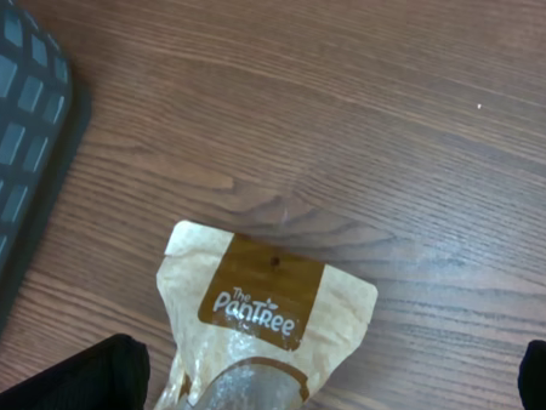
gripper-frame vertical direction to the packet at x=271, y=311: down
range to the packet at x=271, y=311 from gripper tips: 0.164 m
